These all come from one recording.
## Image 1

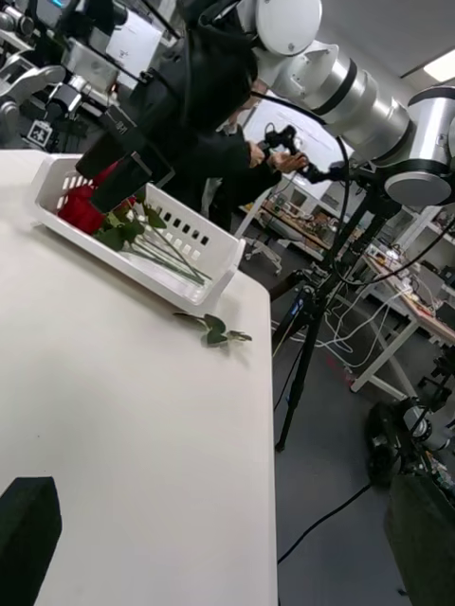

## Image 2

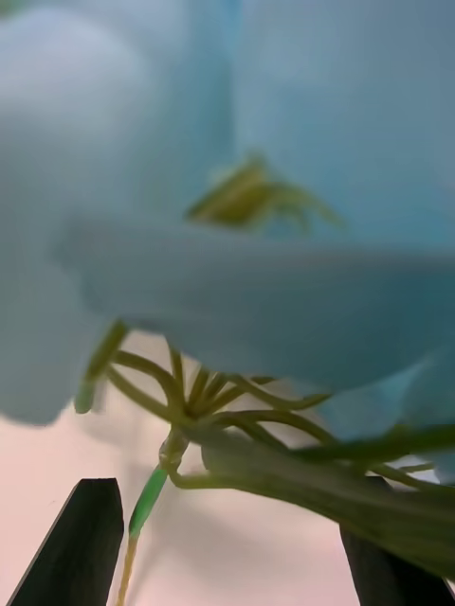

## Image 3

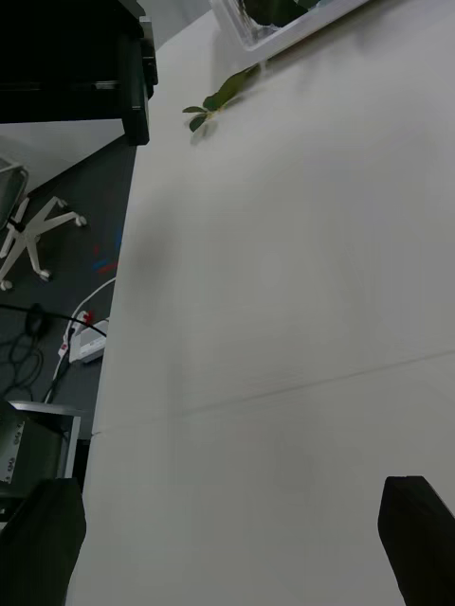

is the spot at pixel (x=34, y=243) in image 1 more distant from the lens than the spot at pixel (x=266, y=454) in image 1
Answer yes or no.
Yes.
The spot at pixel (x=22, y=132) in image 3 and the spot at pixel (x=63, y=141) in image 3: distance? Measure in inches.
distance from the spot at pixel (x=22, y=132) in image 3 to the spot at pixel (x=63, y=141) in image 3 is roughly 10.8 inches
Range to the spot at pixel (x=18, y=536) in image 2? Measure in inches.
From the lens, the spot at pixel (x=18, y=536) in image 2 is about 5.4 inches away.
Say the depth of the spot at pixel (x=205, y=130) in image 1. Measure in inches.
The distance between the lens and the spot at pixel (x=205, y=130) in image 1 is 15.2 inches.
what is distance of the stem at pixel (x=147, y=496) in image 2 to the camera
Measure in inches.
Seen from the camera, the stem at pixel (x=147, y=496) in image 2 lies at a depth of 4.7 inches.
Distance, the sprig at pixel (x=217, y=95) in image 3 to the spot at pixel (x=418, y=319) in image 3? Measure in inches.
A string stretched from the sprig at pixel (x=217, y=95) in image 3 to the spot at pixel (x=418, y=319) in image 3 would measure 18.8 inches.
